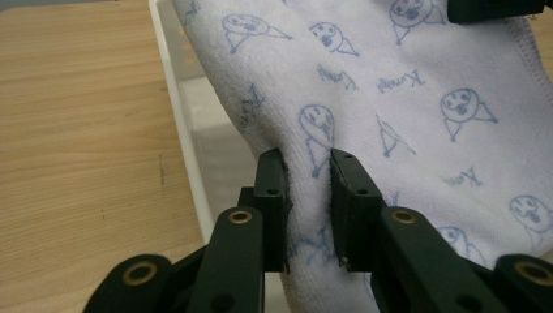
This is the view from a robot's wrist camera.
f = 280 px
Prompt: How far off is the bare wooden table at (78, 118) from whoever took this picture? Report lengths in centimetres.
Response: Approx. 25.2 cm.

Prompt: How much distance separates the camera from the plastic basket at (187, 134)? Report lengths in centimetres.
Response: Approx. 14.8 cm.

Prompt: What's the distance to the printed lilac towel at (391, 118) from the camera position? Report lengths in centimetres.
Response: Approx. 13.6 cm.

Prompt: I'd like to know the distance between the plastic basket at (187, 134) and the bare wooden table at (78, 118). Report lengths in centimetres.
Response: Approx. 16.9 cm.

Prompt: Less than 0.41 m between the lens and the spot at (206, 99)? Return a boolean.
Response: True

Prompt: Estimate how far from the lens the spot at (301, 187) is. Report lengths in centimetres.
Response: Approx. 8.9 cm.

